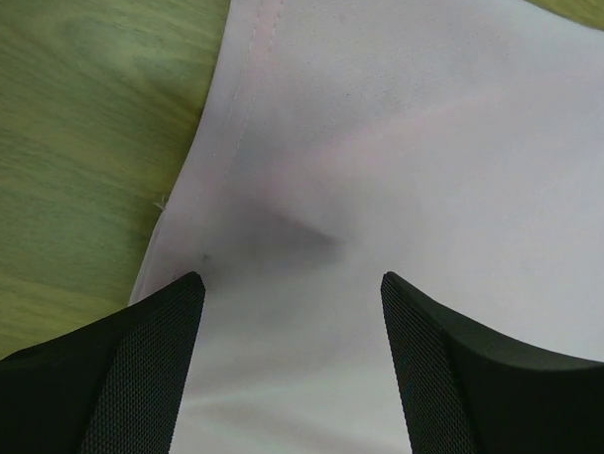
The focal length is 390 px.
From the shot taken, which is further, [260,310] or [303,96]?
[260,310]

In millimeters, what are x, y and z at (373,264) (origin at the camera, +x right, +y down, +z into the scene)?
(33, 17, 178)

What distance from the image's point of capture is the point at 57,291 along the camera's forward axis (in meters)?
0.149

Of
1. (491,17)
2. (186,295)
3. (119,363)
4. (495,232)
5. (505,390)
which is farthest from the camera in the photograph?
(495,232)

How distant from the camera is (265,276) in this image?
168mm

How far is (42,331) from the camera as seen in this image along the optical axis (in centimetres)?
15.2

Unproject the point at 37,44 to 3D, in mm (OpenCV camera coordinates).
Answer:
(-85, -59, 125)

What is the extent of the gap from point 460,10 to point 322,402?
0.188 m

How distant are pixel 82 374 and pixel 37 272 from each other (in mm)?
95

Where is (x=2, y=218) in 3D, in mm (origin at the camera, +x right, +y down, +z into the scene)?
(-106, -3, 137)

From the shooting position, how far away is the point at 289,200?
0.525 ft

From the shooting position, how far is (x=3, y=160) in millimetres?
132

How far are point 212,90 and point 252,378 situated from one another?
0.417ft

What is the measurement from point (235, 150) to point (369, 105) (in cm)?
5.6

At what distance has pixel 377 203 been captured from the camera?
17.0cm

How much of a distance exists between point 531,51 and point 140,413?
19.7 centimetres

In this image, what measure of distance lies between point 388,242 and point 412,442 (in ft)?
0.284

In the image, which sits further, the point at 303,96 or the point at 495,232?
the point at 495,232

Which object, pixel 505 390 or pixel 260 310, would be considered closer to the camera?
pixel 505 390

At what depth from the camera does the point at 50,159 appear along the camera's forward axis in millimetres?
136

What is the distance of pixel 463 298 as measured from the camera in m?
0.197

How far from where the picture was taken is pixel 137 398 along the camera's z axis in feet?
0.306

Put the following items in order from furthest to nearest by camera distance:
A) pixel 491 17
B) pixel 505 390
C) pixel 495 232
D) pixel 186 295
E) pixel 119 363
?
pixel 495 232 → pixel 491 17 → pixel 186 295 → pixel 119 363 → pixel 505 390
